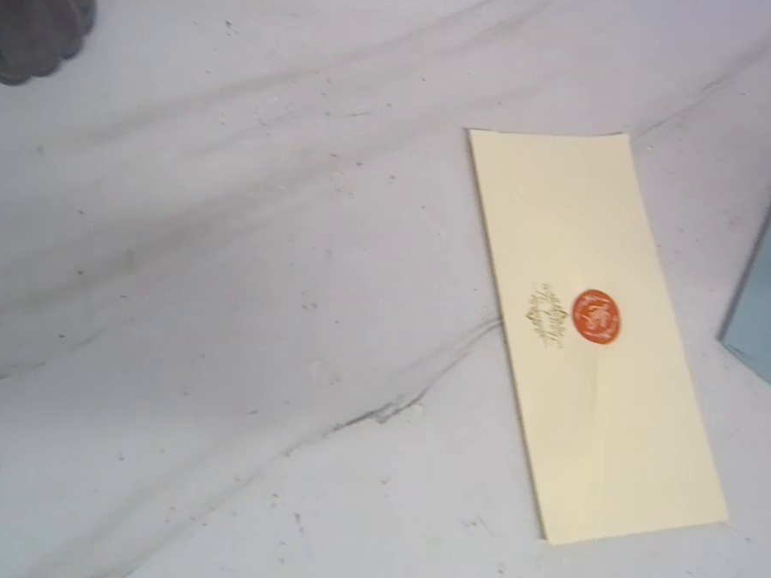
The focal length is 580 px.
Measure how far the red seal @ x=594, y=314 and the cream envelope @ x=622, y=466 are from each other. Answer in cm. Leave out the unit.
7.9
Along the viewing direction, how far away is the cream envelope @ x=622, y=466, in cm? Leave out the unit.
31.0
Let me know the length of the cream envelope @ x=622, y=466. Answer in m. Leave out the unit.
0.219
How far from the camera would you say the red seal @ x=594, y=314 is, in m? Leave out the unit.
0.334
